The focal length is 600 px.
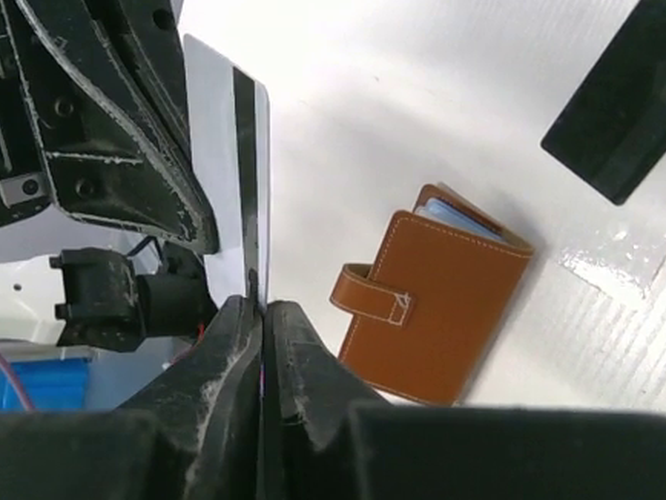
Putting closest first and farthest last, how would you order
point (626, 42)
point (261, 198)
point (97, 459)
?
point (97, 459)
point (261, 198)
point (626, 42)

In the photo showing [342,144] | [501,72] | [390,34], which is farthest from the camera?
[342,144]

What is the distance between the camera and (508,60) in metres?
0.33

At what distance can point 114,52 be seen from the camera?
0.18m

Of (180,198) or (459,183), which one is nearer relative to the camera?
(180,198)

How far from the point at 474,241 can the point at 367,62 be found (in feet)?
0.56

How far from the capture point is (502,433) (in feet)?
0.11

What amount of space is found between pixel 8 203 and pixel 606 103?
26.3cm

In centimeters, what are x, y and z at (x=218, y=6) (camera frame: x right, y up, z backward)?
(-11.7, 24.9, -60.0)

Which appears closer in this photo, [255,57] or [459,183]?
[459,183]

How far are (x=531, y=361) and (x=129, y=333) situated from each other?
0.35m

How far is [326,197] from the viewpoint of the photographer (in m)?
0.45

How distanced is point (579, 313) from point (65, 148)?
0.24m

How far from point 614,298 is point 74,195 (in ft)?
0.78

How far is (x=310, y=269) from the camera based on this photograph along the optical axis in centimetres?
46.5

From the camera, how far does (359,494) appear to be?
0.04m

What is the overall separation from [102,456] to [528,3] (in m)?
0.34

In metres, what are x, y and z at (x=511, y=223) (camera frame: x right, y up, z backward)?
(0.094, 0.014, -0.329)

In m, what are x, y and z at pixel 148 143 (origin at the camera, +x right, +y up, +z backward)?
(-0.054, 0.031, -0.172)

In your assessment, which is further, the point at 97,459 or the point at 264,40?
the point at 264,40

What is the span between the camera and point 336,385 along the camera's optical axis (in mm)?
88

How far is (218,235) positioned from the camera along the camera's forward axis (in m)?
0.17

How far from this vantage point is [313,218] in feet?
1.52
